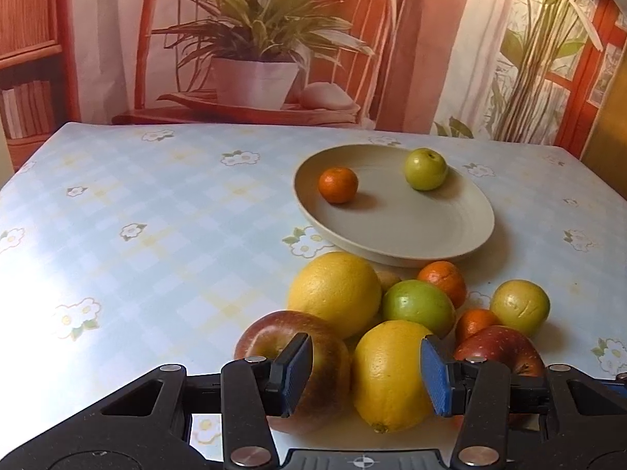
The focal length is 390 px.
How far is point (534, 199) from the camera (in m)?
0.47
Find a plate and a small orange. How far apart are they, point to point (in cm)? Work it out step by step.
Plate: pixel (393, 224), depth ≈ 36.6 cm
Small orange: pixel (339, 182), depth ≈ 35.7 cm
Offset across the image ≈ 6.4 cm
Depth offset = 36.6 - 35.7 = 0.9 cm
Straight-line distance = √(offset across the image² + depth offset²) = √(6.4² + 0.9²) = 6.5 cm
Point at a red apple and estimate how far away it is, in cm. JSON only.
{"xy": [324, 397], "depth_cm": 16.8}
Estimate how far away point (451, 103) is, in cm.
67.1
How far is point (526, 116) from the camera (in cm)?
70.3
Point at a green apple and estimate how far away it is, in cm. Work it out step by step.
Position in the image: (424, 168)
Edge pixels: (404, 169), (447, 169)
Size in pixels = 447 - 404 = 43 px
Real size ≈ 4.7 cm
Depth = focal length × real size / size in pixels = 390 × 4.7 / 43 = 42.6 cm
